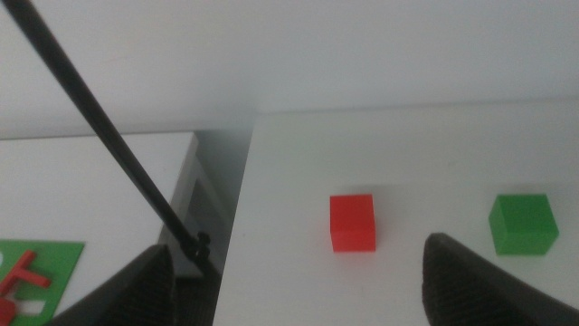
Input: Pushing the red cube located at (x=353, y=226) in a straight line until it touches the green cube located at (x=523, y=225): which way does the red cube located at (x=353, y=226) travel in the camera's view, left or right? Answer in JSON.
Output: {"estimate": "right"}
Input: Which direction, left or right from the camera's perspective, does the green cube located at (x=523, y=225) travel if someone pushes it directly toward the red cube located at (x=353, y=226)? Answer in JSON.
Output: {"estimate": "left"}
